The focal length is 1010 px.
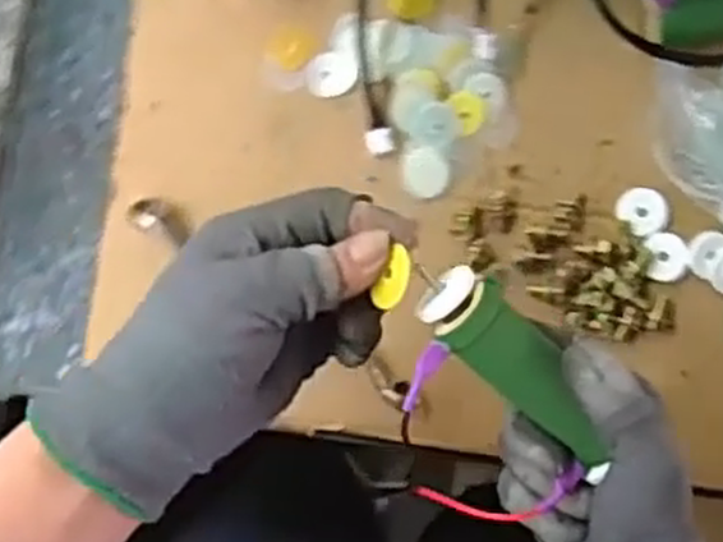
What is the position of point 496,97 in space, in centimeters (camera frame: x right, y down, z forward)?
(7.7, -9.8, 56.9)

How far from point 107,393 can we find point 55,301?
0.799ft

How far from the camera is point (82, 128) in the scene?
1.982 feet

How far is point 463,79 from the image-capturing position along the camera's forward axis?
1.899 ft

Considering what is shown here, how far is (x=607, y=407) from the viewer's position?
0.381 meters

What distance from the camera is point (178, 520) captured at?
2.523 ft

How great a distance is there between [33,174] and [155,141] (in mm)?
70

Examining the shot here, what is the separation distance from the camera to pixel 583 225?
563 mm

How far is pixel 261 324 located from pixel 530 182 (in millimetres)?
252

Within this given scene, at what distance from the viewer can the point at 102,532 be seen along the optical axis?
38.3 cm

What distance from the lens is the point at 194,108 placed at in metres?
0.598

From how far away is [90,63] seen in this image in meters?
0.606

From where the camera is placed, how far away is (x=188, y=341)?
369 millimetres

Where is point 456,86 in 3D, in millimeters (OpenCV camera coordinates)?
(56, -106, 580)

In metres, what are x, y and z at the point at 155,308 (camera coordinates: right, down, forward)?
(-0.070, 0.013, 0.377)
